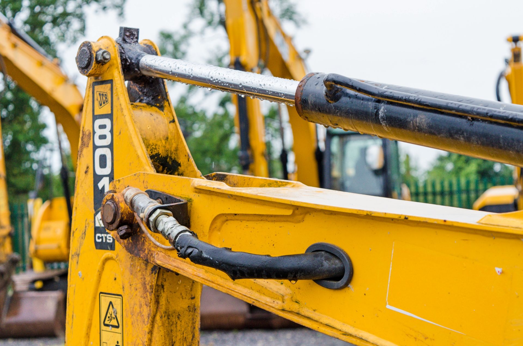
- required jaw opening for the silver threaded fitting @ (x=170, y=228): 2.9 cm.
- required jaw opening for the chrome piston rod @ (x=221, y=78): 3.0 cm.
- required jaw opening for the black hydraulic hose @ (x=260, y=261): 2.7 cm.
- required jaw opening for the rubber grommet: 6.2 cm.
